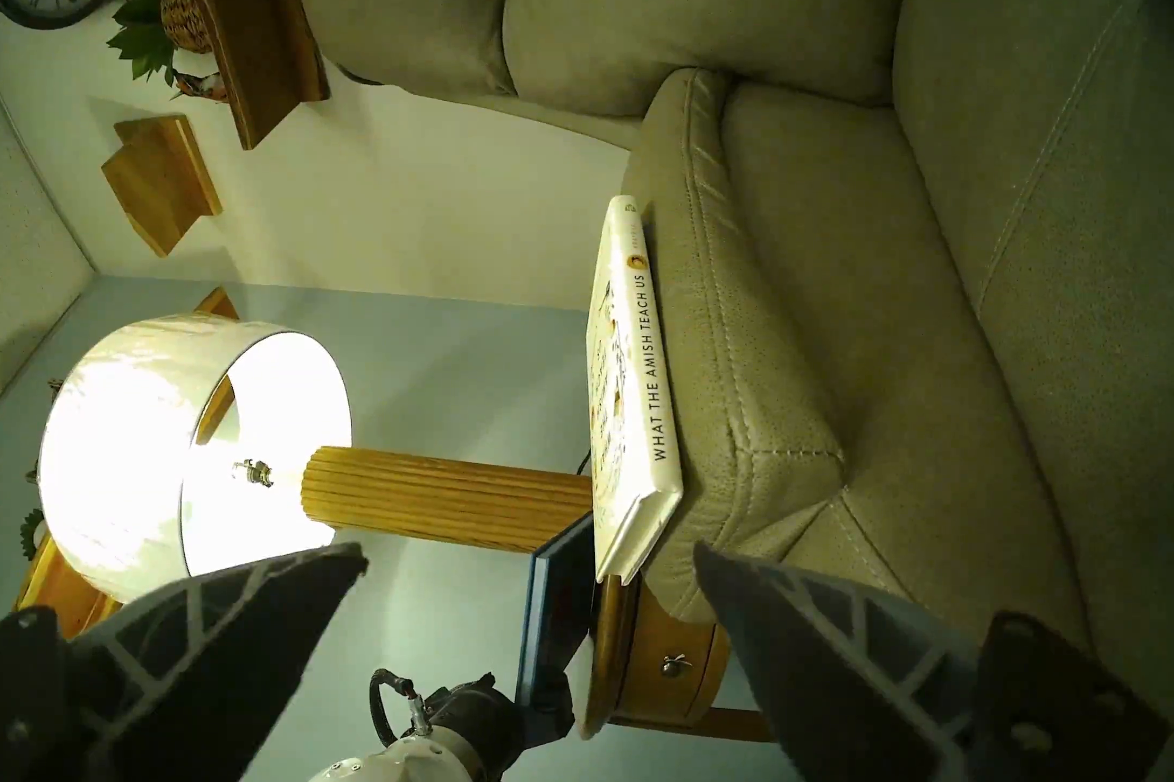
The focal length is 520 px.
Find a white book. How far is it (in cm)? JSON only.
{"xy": [635, 374], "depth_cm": 23.1}
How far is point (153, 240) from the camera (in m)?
1.243
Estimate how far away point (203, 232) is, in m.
1.517
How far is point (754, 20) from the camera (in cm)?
37.7
